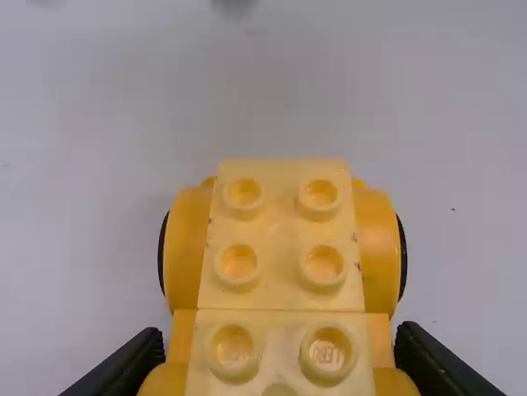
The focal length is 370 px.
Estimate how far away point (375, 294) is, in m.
0.088
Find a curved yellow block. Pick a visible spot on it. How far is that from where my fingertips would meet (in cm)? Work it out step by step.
Where the fingertips would meet: pixel (279, 346), depth: about 9.5 cm
Curved yellow block: pixel (376, 217), depth: about 9.0 cm
Forward = object depth - fingertip depth = 9.0 - 9.5 = -0.5 cm
Right of the fingertips: about 2.4 cm
Down from the fingertips: about -3.3 cm
Distance = sqrt(forward^2 + right^2 + down^2) = sqrt((-0.5)^2 + 2.4^2 + (-3.3)^2) = 4.1 cm
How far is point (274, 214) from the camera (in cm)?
8.1
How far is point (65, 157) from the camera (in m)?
0.142
